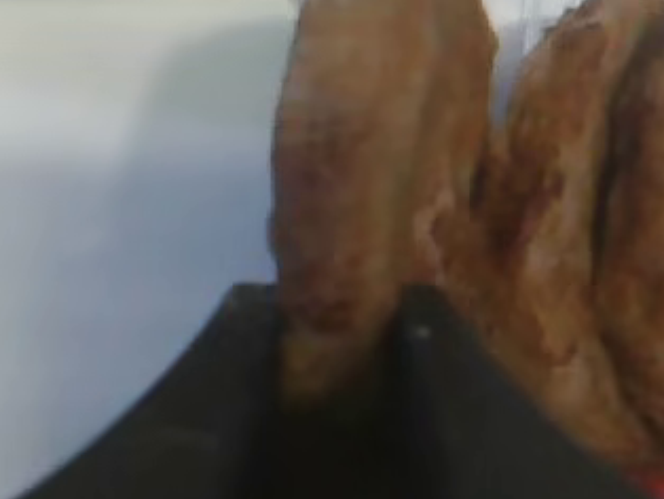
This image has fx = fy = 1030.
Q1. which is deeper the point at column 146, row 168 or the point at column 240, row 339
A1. point at column 146, row 168

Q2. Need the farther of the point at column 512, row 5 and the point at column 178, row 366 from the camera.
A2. point at column 512, row 5

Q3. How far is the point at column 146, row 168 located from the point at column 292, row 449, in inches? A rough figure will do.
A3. 5

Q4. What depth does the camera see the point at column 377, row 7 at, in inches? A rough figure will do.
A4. 4

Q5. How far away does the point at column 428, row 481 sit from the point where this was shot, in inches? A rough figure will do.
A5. 3

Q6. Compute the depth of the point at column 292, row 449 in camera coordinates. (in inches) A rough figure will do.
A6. 5

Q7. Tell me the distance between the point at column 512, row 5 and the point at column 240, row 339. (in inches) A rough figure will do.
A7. 6

